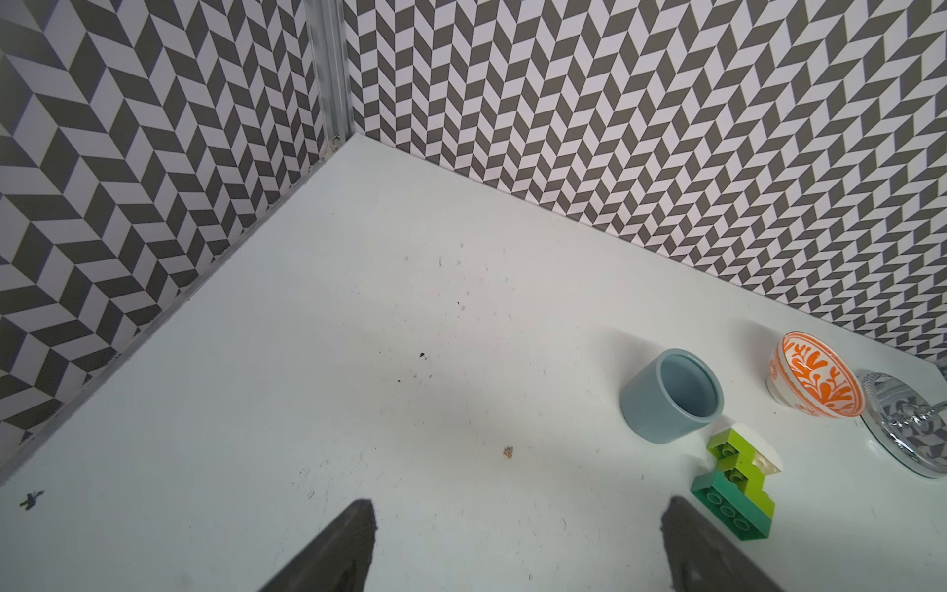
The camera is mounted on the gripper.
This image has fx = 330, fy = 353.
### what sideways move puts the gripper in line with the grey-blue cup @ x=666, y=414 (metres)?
0.158 right

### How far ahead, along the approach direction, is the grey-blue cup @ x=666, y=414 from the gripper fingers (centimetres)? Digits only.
18.6

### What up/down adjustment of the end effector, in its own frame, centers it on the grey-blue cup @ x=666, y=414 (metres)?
0.134 down

